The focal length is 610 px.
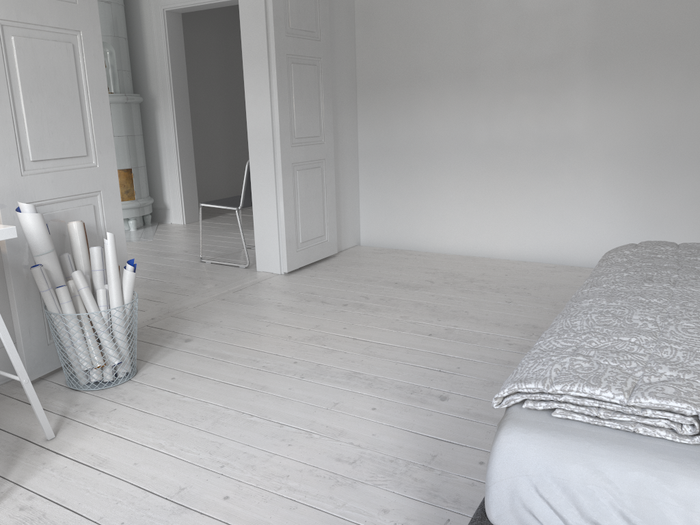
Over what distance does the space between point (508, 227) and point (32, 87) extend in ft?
10.7

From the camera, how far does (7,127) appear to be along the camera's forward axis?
7.91 feet

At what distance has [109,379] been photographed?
8.46 feet

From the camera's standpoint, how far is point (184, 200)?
6407 millimetres

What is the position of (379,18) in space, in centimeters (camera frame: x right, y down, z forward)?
(23, -188, 470)

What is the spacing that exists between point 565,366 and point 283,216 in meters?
3.11

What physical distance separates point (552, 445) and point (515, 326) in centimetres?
211

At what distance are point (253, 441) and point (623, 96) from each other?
329 centimetres

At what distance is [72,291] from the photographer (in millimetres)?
2573

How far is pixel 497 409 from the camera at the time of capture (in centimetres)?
227

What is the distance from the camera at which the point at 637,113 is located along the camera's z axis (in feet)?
12.9

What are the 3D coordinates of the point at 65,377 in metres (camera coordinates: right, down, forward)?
(-1.22, 0.50, 2.60)

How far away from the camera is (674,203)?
3.94 m

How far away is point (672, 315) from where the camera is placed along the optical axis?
56.6 inches

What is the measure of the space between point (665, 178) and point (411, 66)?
6.47 feet

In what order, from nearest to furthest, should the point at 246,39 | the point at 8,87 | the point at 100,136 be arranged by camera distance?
the point at 8,87 → the point at 100,136 → the point at 246,39

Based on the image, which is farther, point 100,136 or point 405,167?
point 405,167

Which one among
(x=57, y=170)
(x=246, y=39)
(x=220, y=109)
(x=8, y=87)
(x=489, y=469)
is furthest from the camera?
(x=220, y=109)

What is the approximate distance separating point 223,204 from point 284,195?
686 millimetres

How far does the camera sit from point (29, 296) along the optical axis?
2.55 meters

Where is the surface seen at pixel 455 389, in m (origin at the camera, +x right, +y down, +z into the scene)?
(0.43, 0.52, 2.45)

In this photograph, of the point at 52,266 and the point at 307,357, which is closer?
the point at 52,266

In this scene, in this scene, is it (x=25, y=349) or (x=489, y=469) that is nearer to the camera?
(x=489, y=469)
